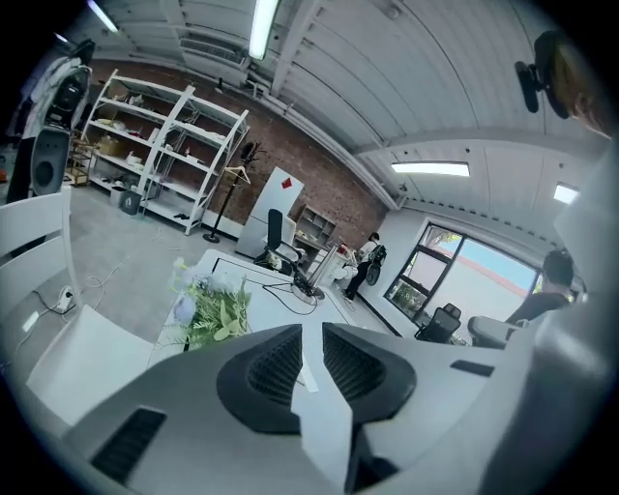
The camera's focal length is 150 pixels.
Between the spot at (433, 280) and the spot at (214, 236), the lens is nearest to the spot at (214, 236).
In this image, the depth of the spot at (303, 135) is roughly 2.36 metres.
The camera's distance to the spot at (354, 212) comes out to 3.41 metres.
The spot at (345, 317) sits 0.57 metres from the camera.
Seen from the camera, the spot at (243, 239) lies at a depth of 2.16 metres.
The spot at (266, 252) is at a depth of 1.36 metres.
Straight-line distance, the spot at (214, 236) to the spot at (354, 212): 3.01 metres.
